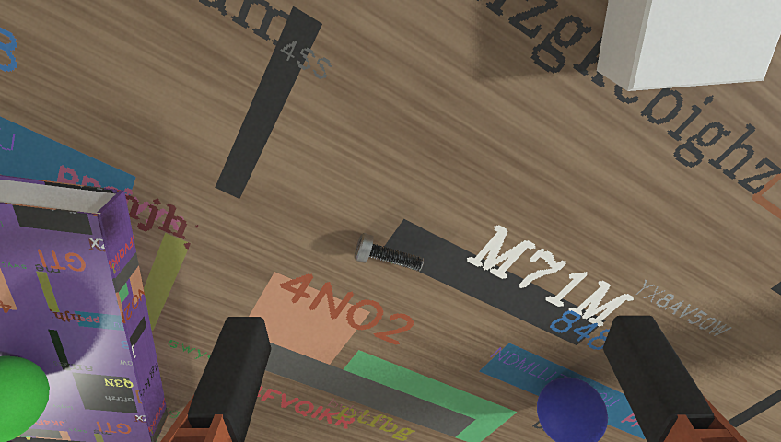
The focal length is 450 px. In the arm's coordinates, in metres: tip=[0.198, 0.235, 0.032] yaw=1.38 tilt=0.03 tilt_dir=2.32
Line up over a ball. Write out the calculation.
Ball: at (572, 411)
Going straight down, the gripper lands at: (415, 158)
Gap right in the image: about 0.097 m
Gap up in the image: about -0.155 m
Image right, in the arm's axes = (cos(yaw), sin(yaw)) = (cos(1.38), sin(1.38)) = (0.190, 0.982)
Image up, in the arm's axes = (-sin(yaw), cos(yaw)) = (-0.982, 0.190)
Move = gap right * image right + gap up * image up = 0.097 * (0.190, 0.982) + (-0.155) * (-0.982, 0.190) = (0.171, 0.066) m
Target = tip + move = (0.198, 0.235) + (0.171, 0.066) = (0.369, 0.301) m
Distance to move = sqrt(0.171^2 + 0.066^2) = 0.183 m
Lined up before the move (within 0.02 m)? 0.183 >= 0.02, so no
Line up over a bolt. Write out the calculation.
Bolt: at (385, 254)
Going straight down, the gripper lands at: (415, 158)
Gap right in the image: about -0.015 m
Gap up in the image: about -0.050 m
Image right, in the arm's axes = (cos(yaw), sin(yaw)) = (cos(1.38), sin(1.38)) = (0.190, 0.982)
Image up, in the arm's axes = (-sin(yaw), cos(yaw)) = (-0.982, 0.190)
Move = gap right * image right + gap up * image up = -0.015 * (0.190, 0.982) + (-0.050) * (-0.982, 0.190) = (0.046, -0.024) m
Target = tip + move = (0.198, 0.235) + (0.046, -0.024) = (0.244, 0.211) m
Distance to move = sqrt(0.046^2 + (-0.024)^2) = 0.052 m
Lined up before the move (within 0.02 m)? 0.052 >= 0.02, so no
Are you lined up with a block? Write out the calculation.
Block: at (688, 41)
Going straight down, the gripper lands at: (415, 158)
Gap right in the image: about 0.094 m
Gap up in the image: about 0.058 m
Image right, in the arm's axes = (cos(yaw), sin(yaw)) = (cos(1.38), sin(1.38)) = (0.190, 0.982)
Image up, in the arm's axes = (-sin(yaw), cos(yaw)) = (-0.982, 0.190)
Move = gap right * image right + gap up * image up = 0.094 * (0.190, 0.982) + 0.058 * (-0.982, 0.190) = (-0.039, 0.103) m
Target = tip + move = (0.198, 0.235) + (-0.039, 0.103) = (0.159, 0.338) m
Distance to move = sqrt((-0.039)^2 + 0.103^2) = 0.110 m
Lined up (within 0.02 m)? 0.110 >= 0.02, so no
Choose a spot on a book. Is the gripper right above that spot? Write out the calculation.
Book: at (78, 310)
Going straight down, the gripper lands at: (415, 158)
Gap right in the image: about -0.178 m
Gap up in the image: about -0.075 m
Image right, in the arm's axes = (cos(yaw), sin(yaw)) = (cos(1.38), sin(1.38)) = (0.190, 0.982)
Image up, in the arm's axes = (-sin(yaw), cos(yaw)) = (-0.982, 0.190)
Move = gap right * image right + gap up * image up = -0.178 * (0.190, 0.982) + (-0.075) * (-0.982, 0.190) = (0.040, -0.189) m
Target = tip + move = (0.198, 0.235) + (0.040, -0.189) = (0.238, 0.046) m
Distance to move = sqrt(0.040^2 + (-0.189)^2) = 0.193 m
Lined up (within 0.02 m)? 0.193 >= 0.02, so no
